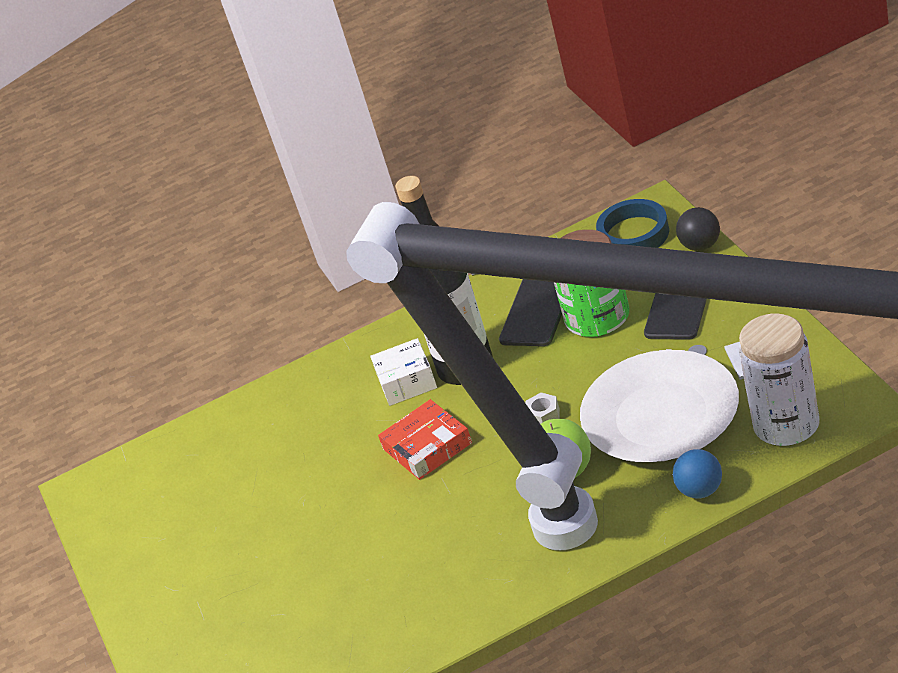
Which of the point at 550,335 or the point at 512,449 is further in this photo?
the point at 550,335

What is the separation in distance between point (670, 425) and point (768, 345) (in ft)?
0.660

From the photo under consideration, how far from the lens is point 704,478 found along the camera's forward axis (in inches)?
84.18

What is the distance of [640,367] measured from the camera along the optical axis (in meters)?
2.345

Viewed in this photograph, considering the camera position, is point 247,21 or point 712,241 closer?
point 712,241

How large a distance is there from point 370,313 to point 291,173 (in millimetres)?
318

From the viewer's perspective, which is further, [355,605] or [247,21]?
[247,21]

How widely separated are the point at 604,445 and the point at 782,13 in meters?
1.883

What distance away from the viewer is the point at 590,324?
94.87 inches

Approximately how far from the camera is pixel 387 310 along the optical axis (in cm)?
370.0

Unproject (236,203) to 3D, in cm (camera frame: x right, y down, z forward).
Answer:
(-46.6, -29.1, 410.5)

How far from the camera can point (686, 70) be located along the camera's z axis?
385.6 cm

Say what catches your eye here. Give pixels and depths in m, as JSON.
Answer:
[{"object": "phone", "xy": [532, 315], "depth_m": 2.478}]

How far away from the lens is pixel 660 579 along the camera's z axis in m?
3.017

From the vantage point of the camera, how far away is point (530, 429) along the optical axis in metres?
2.080

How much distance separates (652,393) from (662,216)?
0.326 metres

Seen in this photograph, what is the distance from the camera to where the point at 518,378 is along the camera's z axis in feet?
7.891

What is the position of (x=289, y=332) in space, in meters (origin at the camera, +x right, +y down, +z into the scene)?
(-0.316, -0.008, 3.722)
